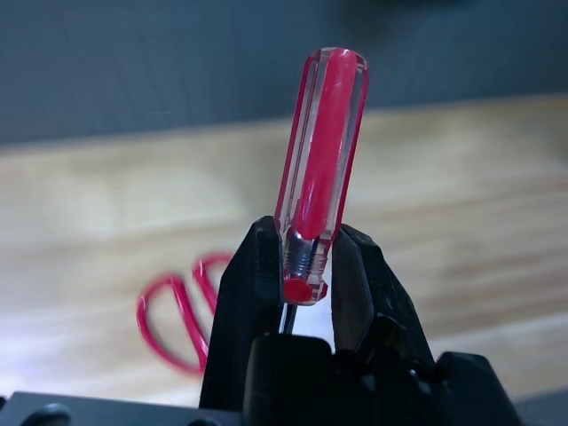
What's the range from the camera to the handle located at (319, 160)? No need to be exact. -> I'd say 12 cm.
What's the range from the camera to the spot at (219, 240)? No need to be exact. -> I'd say 32 cm.
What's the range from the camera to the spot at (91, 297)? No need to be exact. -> I'd say 30 cm.
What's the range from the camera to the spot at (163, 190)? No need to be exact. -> I'd say 35 cm.
